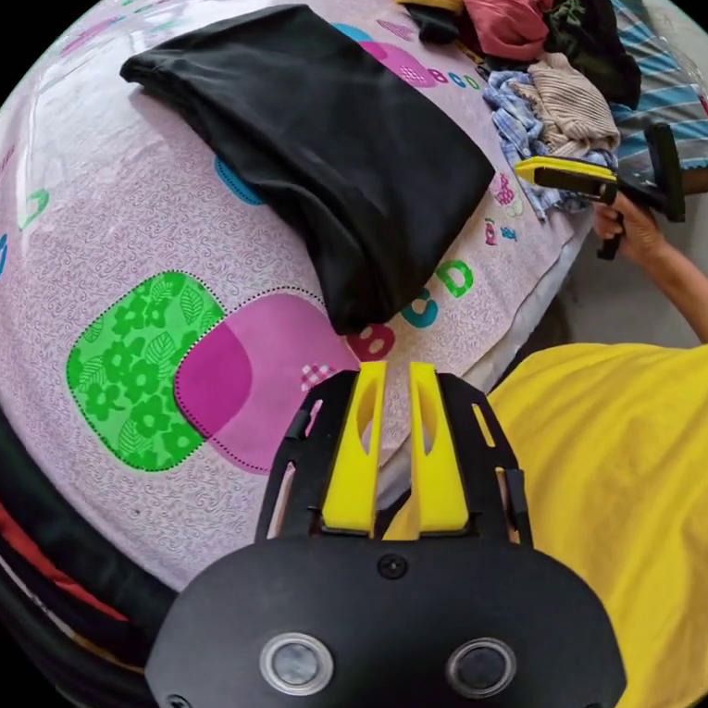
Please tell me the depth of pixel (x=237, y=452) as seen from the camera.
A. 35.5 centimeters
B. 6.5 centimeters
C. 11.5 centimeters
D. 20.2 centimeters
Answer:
D.
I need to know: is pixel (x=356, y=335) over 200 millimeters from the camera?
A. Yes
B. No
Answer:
A.
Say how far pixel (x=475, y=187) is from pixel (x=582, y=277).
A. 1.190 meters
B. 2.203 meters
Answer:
B.
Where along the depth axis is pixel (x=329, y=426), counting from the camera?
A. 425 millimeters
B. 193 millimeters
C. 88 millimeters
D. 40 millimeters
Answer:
C.
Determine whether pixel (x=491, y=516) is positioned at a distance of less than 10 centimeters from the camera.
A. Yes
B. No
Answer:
A.
